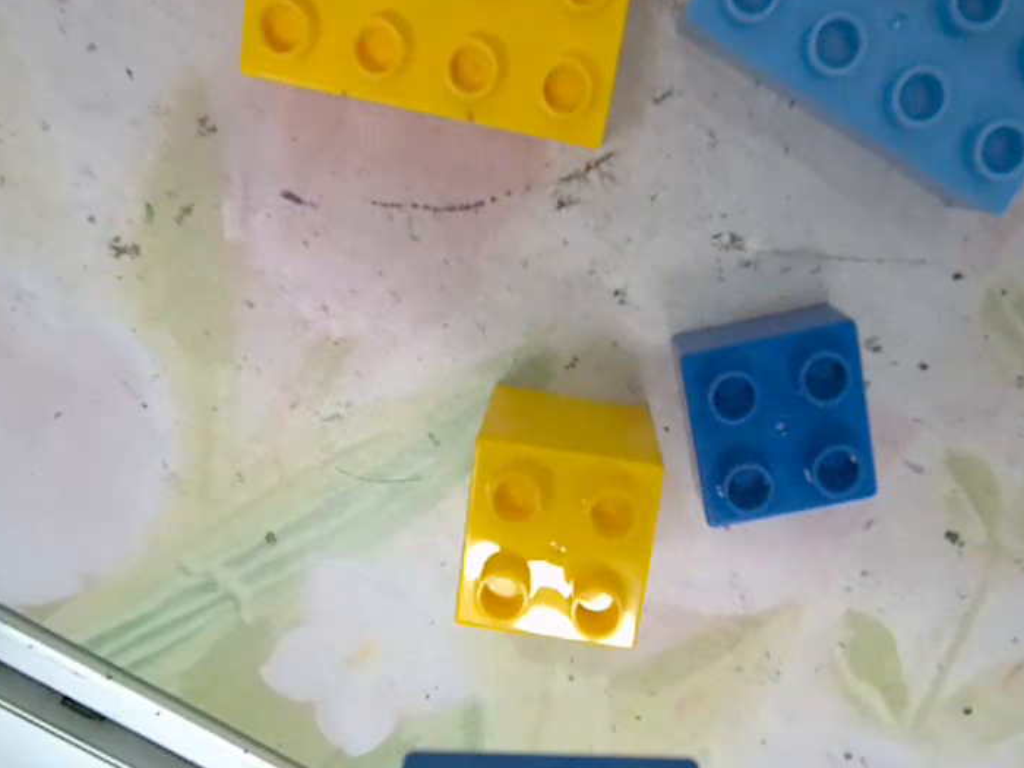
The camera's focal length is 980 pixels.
Swinging the camera left or right would put the light blue oblong brick located at (x=900, y=19) farther from the centre of view. Which is it?
left

Cropping in from just one edge, from which edge, top or bottom, would the yellow oblong brick located at (x=439, y=5) survive longer than the dark blue square brick located at (x=776, y=414)?
bottom

Which way, left or right, should you tell someone standing behind the camera and facing the same way to turn so the dark blue square brick located at (x=776, y=414) is straight ahead?
right

Trimming the picture from its left side, which would disappear sooner: the yellow oblong brick located at (x=439, y=5) or the light blue oblong brick located at (x=900, y=19)?
the yellow oblong brick

